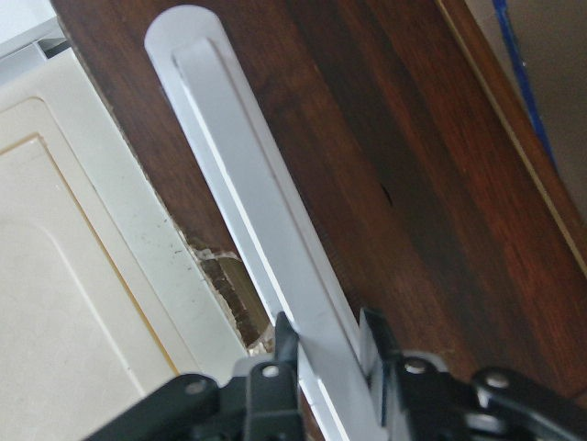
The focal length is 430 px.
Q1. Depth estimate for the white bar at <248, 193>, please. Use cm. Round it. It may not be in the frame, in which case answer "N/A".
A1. 15 cm

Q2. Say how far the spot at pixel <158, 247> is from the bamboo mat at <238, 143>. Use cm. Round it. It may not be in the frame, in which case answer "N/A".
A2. N/A

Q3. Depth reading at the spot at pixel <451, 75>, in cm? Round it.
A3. 25 cm

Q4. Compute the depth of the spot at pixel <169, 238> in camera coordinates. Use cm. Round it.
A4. 24 cm

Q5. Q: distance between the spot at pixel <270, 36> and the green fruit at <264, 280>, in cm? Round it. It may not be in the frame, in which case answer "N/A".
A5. N/A

